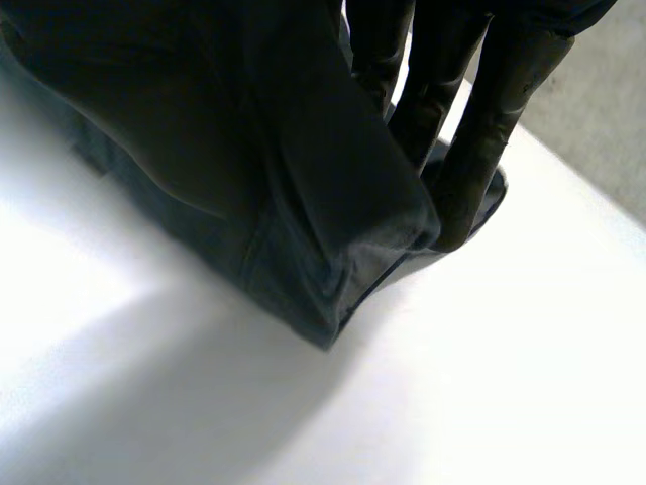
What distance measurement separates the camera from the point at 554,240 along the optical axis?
520 millimetres

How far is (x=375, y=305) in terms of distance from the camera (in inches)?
14.59

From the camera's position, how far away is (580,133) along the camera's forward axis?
2.034 feet

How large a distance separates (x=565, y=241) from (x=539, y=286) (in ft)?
0.361

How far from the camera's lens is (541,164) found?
2.025ft

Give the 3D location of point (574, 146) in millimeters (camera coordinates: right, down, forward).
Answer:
(409, -149, 631)

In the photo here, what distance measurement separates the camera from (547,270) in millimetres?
482

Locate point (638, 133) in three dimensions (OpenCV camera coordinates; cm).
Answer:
(46.8, -15.4, 57.8)

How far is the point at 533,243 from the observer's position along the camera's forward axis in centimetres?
50.1

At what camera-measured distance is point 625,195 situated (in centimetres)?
61.3

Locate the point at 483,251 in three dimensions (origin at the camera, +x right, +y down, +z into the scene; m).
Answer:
(0.191, 0.014, 0.460)

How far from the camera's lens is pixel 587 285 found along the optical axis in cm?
49.1

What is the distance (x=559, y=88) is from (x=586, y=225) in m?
0.223

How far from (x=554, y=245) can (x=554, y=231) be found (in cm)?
2.7

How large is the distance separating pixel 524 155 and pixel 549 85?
122 millimetres

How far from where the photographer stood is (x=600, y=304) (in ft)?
1.565
